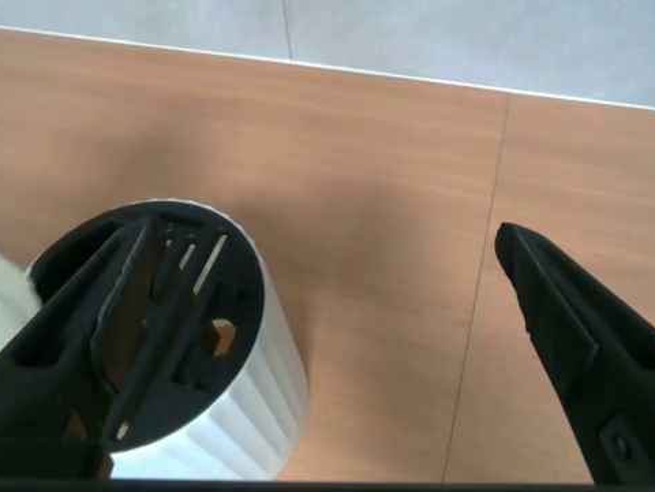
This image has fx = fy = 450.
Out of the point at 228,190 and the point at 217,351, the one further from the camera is the point at 228,190.
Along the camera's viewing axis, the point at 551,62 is 603 mm out.
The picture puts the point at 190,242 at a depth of 264 mm.
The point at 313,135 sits 625 mm from the camera.
